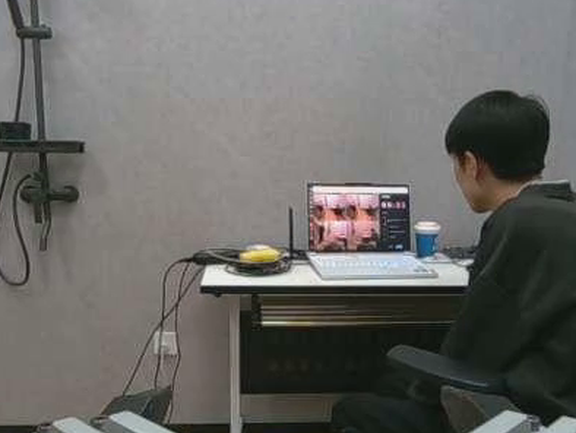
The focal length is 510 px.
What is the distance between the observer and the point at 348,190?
1604mm

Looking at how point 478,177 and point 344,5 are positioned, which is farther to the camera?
point 344,5

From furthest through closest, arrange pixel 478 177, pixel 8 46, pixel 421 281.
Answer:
1. pixel 8 46
2. pixel 421 281
3. pixel 478 177

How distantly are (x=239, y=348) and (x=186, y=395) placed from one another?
38.9 centimetres

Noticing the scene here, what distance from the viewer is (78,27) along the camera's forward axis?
1.631 metres

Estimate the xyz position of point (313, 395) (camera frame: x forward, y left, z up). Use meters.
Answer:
(1.822, -0.096, -0.650)

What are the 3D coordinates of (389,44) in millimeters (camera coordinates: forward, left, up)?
(1697, -335, 562)

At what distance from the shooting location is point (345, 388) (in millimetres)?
1659

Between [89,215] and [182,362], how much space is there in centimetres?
60.0

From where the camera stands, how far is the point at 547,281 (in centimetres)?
87.2

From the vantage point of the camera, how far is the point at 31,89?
1.642 metres

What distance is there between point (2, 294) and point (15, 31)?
2.836ft

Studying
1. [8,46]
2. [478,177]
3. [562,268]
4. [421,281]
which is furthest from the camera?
[8,46]

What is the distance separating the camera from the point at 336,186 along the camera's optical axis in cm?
160.1

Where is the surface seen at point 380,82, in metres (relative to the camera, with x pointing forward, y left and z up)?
(1.711, -0.310, 0.442)

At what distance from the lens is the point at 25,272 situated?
67.49 inches

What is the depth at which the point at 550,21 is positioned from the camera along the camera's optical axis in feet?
5.650

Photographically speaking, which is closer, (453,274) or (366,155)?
(453,274)

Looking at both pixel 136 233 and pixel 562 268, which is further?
pixel 136 233

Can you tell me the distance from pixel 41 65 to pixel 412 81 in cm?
120.4

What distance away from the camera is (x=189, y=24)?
5.420 ft

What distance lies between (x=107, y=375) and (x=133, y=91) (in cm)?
98.6

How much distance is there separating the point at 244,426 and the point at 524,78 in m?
1.554
